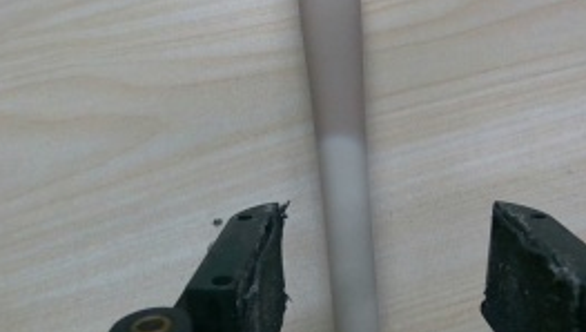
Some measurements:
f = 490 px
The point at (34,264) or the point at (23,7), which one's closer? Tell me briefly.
Looks like the point at (34,264).
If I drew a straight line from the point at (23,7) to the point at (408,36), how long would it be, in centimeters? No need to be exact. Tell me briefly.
15 cm
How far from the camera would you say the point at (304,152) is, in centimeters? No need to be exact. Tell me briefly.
I'd say 18 cm.
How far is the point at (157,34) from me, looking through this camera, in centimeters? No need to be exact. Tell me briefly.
About 20 cm from the camera.
